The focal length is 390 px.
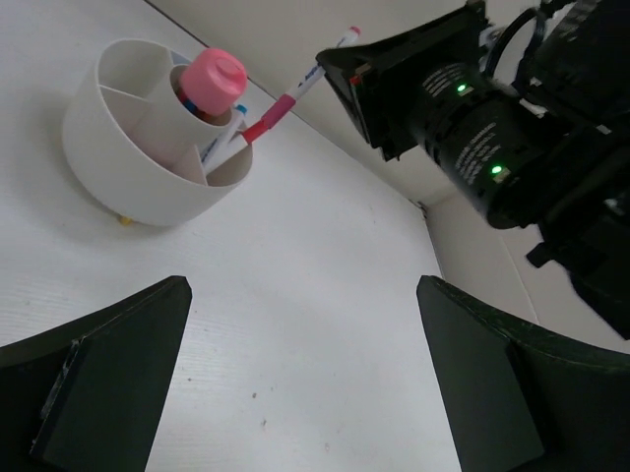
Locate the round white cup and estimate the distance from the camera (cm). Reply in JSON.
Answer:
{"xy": [108, 157], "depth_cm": 28.3}

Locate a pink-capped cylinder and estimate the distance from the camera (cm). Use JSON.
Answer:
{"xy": [215, 77], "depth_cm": 28.5}

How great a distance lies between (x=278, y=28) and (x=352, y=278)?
0.404 meters

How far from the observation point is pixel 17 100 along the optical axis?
0.318m

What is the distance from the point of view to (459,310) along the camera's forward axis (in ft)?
0.356

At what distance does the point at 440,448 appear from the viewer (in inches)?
22.62

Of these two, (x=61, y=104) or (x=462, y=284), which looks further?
(x=462, y=284)

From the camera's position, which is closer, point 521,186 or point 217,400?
point 521,186

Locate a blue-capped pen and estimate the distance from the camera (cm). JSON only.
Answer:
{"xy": [236, 116], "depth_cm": 35.2}

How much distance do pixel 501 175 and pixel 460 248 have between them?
829 millimetres

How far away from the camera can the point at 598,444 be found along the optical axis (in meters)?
0.059

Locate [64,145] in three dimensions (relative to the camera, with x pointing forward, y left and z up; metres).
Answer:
(0.306, 0.204, 0.078)

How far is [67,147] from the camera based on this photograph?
0.302 m

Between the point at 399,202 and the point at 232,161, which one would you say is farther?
the point at 399,202

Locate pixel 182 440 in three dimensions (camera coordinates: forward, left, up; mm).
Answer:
(301, 107, -157)

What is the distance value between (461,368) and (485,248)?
2.934 feet

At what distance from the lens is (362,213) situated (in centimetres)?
72.4

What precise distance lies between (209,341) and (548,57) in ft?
1.077

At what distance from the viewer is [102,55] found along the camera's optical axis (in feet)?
0.947

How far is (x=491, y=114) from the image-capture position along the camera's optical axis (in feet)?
0.664
